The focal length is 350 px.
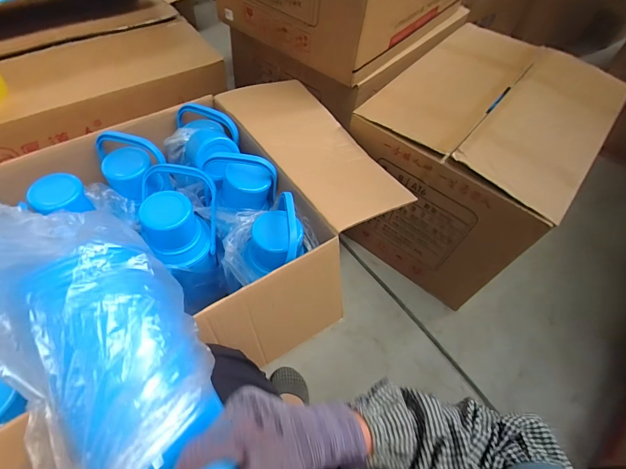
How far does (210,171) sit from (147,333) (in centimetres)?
46.6

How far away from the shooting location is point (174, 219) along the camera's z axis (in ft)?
2.265

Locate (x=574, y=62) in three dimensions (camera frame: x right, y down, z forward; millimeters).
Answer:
(782, -515, 1109)

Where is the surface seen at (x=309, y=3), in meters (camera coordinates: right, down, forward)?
(-0.011, -0.550, 0.850)

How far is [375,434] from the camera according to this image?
29.5 cm

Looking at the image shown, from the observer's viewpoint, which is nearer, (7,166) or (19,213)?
(19,213)

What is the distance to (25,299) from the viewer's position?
0.320 m

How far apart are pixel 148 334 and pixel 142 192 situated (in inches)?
18.94

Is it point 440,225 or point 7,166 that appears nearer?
point 7,166

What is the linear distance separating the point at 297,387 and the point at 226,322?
377mm

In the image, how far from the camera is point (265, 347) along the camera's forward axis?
2.263 ft

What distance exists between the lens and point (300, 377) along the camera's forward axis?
0.884m

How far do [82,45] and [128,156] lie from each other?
463 millimetres

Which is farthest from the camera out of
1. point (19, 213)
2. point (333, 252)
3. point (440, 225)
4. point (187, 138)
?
point (440, 225)

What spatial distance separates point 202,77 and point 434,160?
641 mm

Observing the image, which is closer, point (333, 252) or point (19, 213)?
point (19, 213)

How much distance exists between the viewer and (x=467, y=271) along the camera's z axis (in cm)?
95.1

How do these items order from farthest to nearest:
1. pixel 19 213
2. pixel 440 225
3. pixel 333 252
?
pixel 440 225
pixel 333 252
pixel 19 213

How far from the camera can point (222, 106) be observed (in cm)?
85.1

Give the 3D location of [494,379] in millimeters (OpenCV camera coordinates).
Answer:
(535, 431, 1035)

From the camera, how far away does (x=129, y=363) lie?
1.076 feet

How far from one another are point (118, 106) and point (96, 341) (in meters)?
0.751

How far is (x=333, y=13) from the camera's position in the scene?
827 mm
